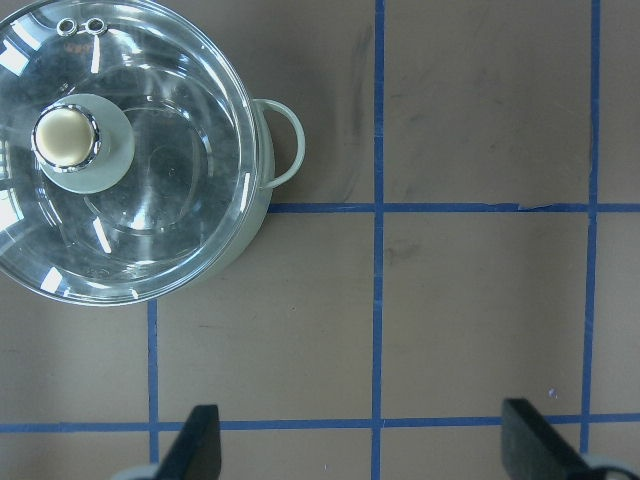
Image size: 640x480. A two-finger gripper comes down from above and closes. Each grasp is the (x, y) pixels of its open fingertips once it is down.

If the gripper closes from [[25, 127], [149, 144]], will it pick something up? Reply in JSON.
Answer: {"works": true}

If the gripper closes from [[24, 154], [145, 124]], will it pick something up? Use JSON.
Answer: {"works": true}

